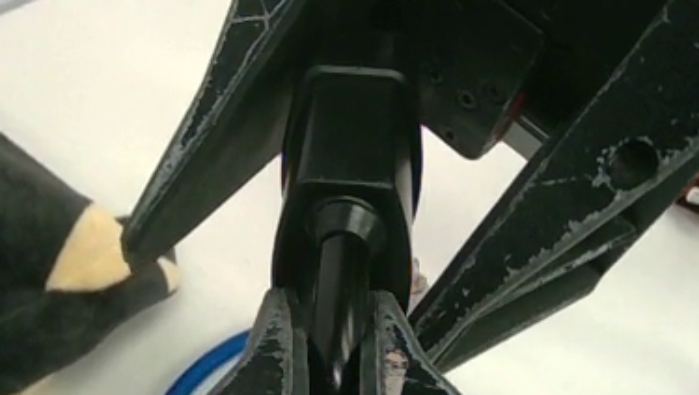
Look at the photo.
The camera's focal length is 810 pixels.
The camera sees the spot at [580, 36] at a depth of 15 cm.
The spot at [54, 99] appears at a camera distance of 62 cm.
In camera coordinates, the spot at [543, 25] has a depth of 16 cm.
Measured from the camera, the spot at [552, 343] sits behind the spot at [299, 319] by 40 cm.
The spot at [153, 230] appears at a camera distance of 17 cm.
